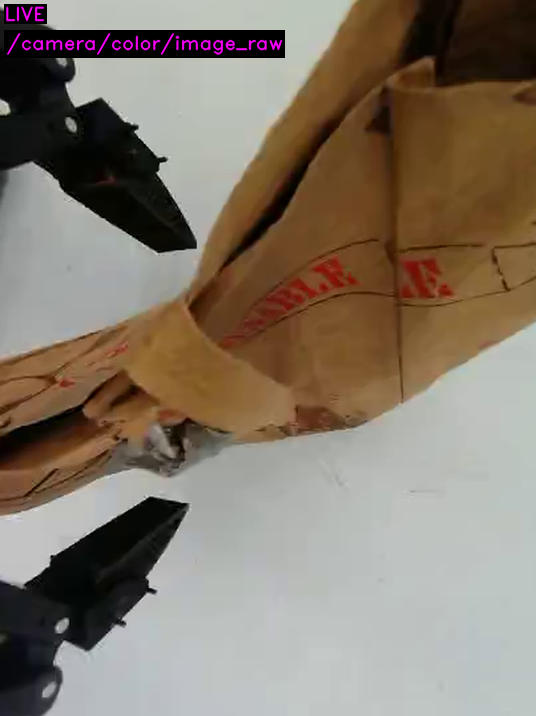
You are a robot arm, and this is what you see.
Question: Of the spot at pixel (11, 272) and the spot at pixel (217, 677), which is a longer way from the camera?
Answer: The spot at pixel (11, 272).

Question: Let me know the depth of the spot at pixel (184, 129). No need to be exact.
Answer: It's 38cm away.

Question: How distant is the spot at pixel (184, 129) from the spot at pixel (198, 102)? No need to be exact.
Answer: Roughly 3cm.

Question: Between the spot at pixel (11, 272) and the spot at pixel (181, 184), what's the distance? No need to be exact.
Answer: 33cm

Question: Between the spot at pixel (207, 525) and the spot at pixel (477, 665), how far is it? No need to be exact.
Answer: It's about 32cm.

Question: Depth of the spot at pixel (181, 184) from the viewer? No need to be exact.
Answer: The depth is 38cm.

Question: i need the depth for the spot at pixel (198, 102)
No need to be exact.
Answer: Roughly 37cm from the viewpoint.

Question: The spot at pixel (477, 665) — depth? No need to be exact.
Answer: Roughly 31cm.

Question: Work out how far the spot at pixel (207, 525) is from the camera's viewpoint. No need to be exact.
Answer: Roughly 39cm.

